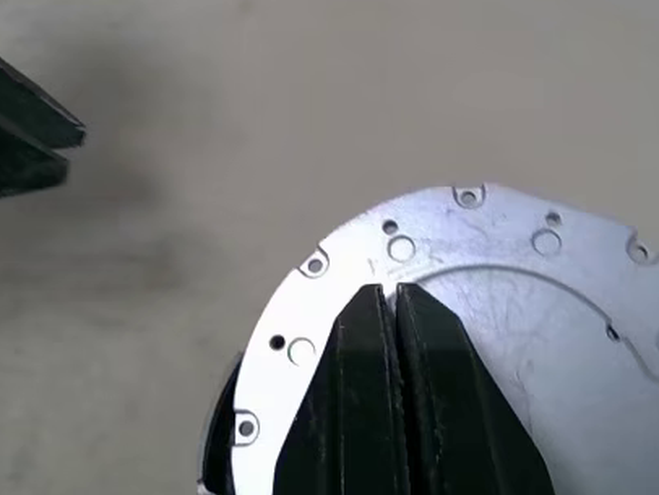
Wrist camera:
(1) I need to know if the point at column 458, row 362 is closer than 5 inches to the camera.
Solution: Yes.
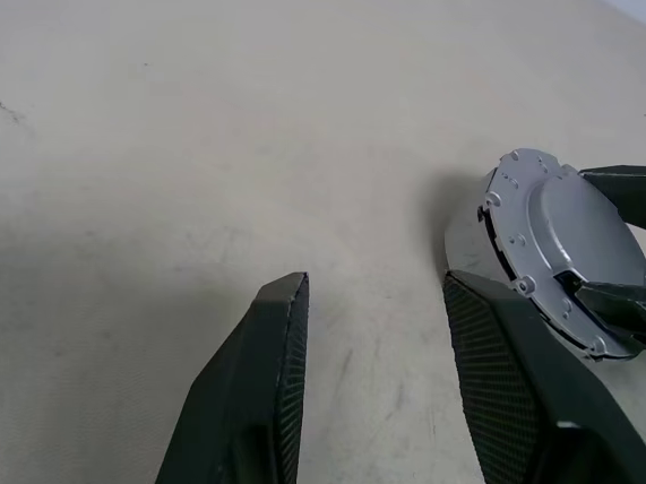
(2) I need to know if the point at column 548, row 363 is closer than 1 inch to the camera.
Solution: No.
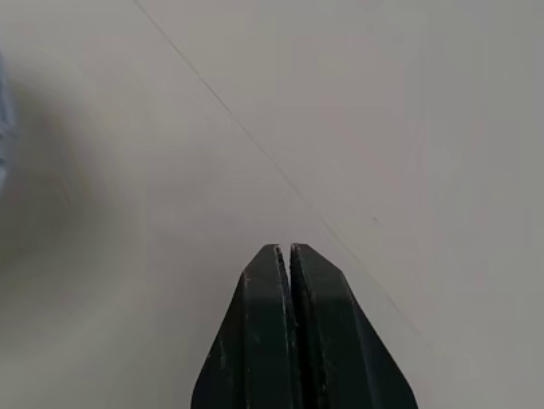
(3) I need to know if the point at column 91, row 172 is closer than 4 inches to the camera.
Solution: No.
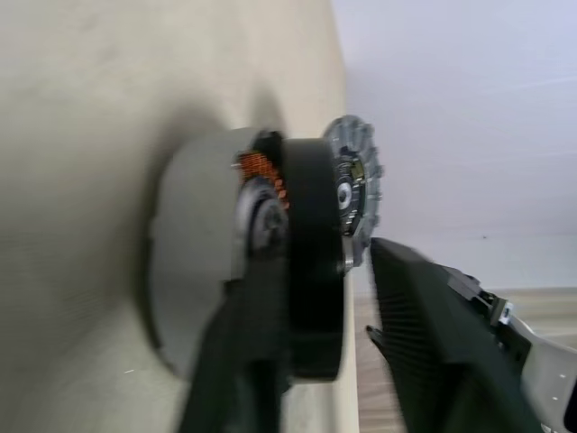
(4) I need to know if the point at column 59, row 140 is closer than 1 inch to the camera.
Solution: No.
